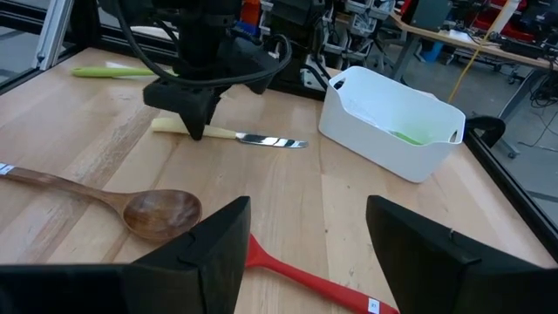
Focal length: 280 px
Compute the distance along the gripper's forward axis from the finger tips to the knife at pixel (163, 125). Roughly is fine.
Looks like 27 cm.

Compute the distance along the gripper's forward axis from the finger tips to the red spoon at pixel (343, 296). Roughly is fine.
Looks like 9 cm.

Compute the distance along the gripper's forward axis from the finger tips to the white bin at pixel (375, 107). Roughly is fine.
Looks like 41 cm.

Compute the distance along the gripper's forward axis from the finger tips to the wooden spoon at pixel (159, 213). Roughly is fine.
Looks like 13 cm.

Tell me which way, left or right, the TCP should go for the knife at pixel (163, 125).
The answer is left.

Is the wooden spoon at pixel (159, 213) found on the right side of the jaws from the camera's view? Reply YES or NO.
NO

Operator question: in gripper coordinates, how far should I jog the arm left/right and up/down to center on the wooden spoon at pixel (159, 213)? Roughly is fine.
It's 12 cm left and 8 cm down in the gripper's frame.

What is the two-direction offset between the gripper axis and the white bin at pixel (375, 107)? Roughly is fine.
To center the white bin at pixel (375, 107) on the tool axis, the gripper moves 16 cm right and 4 cm down.

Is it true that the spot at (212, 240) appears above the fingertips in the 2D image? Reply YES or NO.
NO.

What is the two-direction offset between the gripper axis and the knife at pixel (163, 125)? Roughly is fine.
To line the gripper up with the knife at pixel (163, 125) in its own frame, it should move 17 cm left and 4 cm down.

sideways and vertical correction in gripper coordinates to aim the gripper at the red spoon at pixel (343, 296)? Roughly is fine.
To line the gripper up with the red spoon at pixel (343, 296) in its own frame, it should move 4 cm right and 14 cm down.

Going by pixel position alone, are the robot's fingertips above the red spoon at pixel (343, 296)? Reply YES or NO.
YES.

